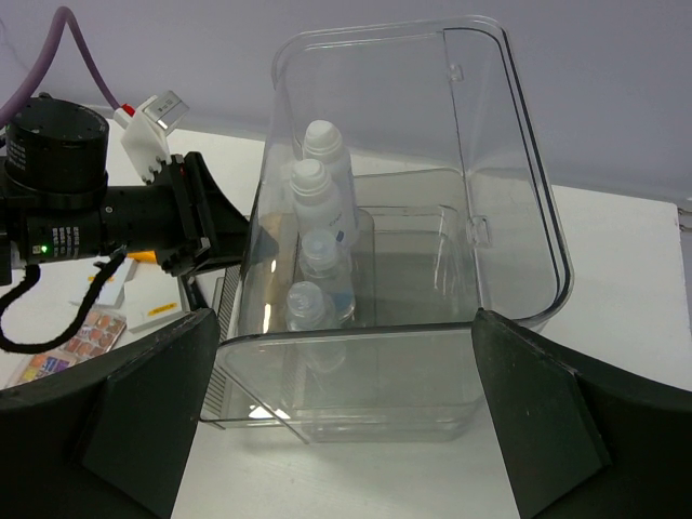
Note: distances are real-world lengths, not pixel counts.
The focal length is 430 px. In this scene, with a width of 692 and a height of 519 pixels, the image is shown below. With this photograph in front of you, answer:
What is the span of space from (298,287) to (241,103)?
504 millimetres

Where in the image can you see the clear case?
[519, 216]

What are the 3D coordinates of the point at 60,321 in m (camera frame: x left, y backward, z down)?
(0.390, -0.584, 0.088)

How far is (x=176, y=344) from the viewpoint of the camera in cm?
11.5

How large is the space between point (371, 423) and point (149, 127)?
321 millimetres

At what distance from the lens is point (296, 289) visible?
0.319 meters

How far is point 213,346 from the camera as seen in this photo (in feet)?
0.483

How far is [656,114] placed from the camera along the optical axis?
509mm

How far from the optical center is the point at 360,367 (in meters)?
0.238

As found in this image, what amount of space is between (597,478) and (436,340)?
4.95 inches

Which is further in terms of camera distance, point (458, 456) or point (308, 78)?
point (458, 456)

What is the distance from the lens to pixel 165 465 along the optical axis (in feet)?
0.355

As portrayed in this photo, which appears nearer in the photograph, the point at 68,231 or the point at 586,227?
the point at 68,231

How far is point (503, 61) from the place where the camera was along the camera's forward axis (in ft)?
0.925

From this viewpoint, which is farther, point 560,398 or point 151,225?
point 151,225

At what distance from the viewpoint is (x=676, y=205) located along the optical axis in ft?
1.904

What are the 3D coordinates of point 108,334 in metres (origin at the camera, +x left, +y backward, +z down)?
(0.310, -0.561, 0.102)

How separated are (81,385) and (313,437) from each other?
1.345 feet
